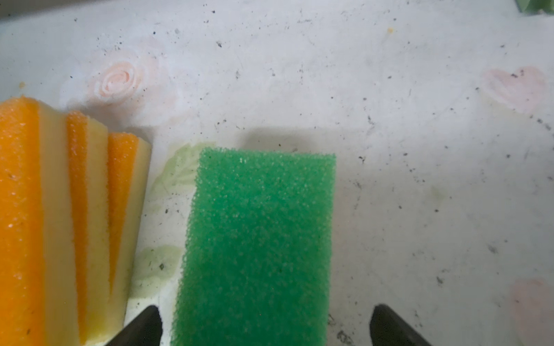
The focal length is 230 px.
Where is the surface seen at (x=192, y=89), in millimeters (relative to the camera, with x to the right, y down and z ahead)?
(-65, -59, 177)

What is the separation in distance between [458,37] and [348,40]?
7.4 centimetres

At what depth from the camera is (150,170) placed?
0.162 m

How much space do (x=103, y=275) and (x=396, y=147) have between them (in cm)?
18.7

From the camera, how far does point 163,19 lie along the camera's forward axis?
19.7 centimetres

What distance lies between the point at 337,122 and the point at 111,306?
0.175 m

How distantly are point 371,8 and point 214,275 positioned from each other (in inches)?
8.03

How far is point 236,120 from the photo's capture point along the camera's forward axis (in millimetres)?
168

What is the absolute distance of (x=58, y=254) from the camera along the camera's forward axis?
0.097 m

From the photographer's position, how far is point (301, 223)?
0.343 feet

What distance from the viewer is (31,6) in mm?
213

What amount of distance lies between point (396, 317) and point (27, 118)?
175 millimetres

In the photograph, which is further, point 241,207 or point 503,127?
point 503,127

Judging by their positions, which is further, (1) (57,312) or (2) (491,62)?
(2) (491,62)

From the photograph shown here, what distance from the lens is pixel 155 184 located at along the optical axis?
159mm

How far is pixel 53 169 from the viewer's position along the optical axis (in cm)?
10.8

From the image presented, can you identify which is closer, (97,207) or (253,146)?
(97,207)

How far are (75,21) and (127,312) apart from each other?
0.767 feet

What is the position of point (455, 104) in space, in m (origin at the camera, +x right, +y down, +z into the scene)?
(0.116, -0.042, 0.161)

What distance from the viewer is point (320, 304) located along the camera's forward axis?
3.81 inches

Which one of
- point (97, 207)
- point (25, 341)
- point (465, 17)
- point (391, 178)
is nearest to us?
point (25, 341)

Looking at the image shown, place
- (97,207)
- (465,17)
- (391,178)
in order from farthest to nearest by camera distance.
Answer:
(465,17) → (391,178) → (97,207)

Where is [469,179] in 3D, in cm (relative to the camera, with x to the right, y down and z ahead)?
(11.7, 0.4, 14.8)
